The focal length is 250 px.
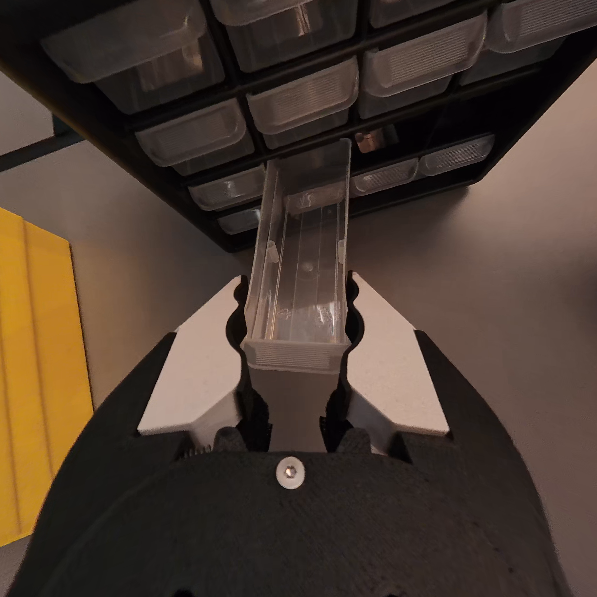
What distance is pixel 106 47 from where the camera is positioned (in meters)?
0.087

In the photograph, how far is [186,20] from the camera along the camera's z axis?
8.7cm

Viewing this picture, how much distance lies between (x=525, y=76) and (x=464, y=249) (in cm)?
13.0

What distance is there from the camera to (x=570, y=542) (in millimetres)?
198

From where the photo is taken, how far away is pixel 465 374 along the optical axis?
22.7 cm

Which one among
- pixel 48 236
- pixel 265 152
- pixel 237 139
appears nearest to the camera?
pixel 237 139

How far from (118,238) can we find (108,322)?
0.100 metres

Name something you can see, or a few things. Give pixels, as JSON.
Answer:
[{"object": "clear drawer", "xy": [300, 275]}]

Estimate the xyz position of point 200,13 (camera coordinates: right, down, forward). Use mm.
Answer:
(-35, -101, 88)

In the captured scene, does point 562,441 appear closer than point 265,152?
No

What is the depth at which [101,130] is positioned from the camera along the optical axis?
0.372 ft

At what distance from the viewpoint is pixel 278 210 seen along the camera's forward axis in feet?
0.552

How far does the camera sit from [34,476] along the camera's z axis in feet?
0.653

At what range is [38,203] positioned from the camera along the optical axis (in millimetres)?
324

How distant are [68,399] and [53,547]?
0.906 ft

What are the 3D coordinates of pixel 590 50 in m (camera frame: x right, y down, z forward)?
(0.151, -0.128, 0.129)

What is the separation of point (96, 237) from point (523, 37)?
40.0cm

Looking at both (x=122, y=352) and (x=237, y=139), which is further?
(x=122, y=352)
